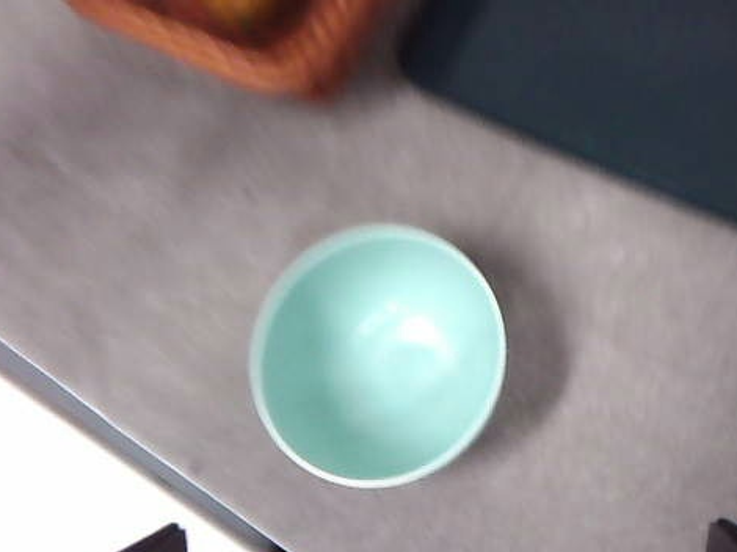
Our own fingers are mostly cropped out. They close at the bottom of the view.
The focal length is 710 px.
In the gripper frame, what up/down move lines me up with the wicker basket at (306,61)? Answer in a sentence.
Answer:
The up/down move of the end effector in its own frame that lines it up with the wicker basket at (306,61) is 89 mm up.
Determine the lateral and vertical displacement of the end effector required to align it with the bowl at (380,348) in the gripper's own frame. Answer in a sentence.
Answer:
To center the bowl at (380,348) on the tool axis, the gripper moves 35 mm left and 48 mm down.
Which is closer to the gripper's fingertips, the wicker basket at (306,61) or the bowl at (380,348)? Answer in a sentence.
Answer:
In the comparison of the wicker basket and the bowl, the gripper's nearest is the bowl.
